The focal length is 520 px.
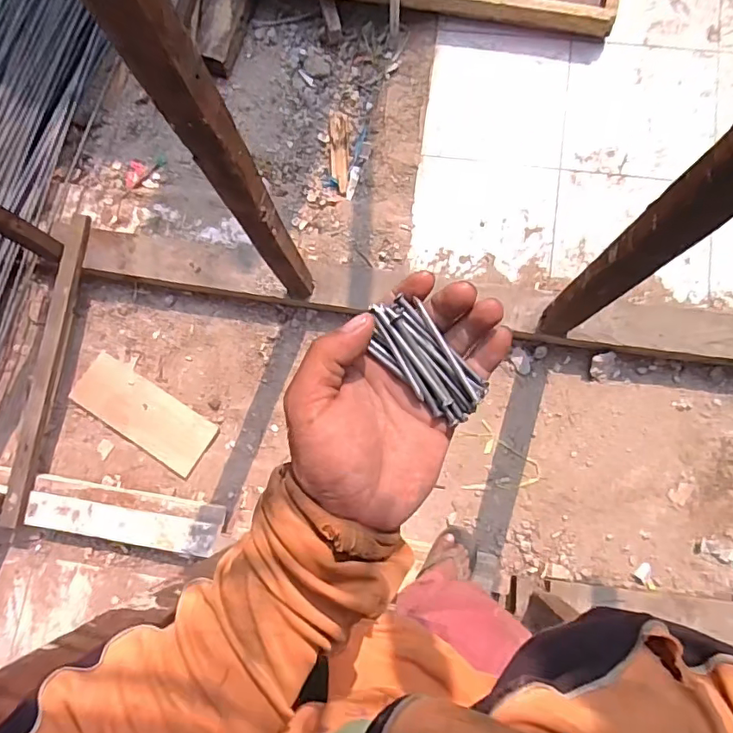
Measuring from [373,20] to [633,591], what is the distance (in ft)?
5.883

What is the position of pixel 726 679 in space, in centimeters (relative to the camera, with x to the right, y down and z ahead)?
(14.3, 12.5, 20.5)

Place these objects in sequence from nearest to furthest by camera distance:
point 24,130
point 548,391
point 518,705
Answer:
point 518,705, point 548,391, point 24,130

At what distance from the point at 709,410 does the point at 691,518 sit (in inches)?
10.95

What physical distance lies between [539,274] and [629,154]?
0.453m

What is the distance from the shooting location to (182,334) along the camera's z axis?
1.438m

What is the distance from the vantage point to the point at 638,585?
1.232m

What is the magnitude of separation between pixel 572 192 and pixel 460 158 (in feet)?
1.085

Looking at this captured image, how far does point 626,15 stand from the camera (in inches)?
63.65

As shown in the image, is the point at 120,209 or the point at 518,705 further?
the point at 120,209

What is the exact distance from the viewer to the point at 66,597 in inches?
52.04

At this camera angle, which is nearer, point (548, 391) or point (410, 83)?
point (548, 391)

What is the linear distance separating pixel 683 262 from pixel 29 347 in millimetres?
1845

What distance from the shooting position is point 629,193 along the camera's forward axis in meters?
1.458

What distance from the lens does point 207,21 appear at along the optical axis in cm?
165.1

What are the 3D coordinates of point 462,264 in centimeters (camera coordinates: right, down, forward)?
(26.5, -28.1, 141.8)

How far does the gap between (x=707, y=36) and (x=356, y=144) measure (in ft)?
3.664

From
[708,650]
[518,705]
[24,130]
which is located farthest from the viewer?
[24,130]

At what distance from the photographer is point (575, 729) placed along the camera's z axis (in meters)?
0.171

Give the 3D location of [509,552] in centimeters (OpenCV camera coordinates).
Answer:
(34.9, 45.4, 126.0)

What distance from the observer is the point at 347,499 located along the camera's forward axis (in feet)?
0.844

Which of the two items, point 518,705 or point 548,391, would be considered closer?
point 518,705

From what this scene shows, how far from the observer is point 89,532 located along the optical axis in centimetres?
129.4
